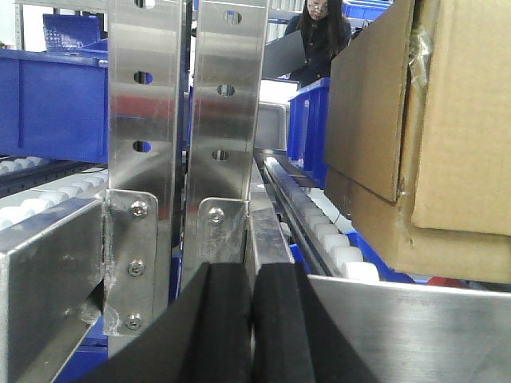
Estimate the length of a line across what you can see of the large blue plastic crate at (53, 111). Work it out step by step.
Real size: about 17.3 cm
Opposite edges: (53, 54), (53, 158)
Size in pixels = 158 - 54 = 104 px
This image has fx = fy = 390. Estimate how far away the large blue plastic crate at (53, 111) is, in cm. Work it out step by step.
Depth = focal length * real size / size in pixels = 390 * 17.3 / 104 = 64.9 cm
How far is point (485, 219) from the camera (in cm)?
27.5
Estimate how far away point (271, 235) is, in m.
0.23
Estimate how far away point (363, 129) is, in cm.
39.3
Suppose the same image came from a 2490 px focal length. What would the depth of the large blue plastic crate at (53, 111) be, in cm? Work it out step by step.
Depth = focal length * real size / size in pixels = 2490 * 17.3 / 104 = 414.2 cm
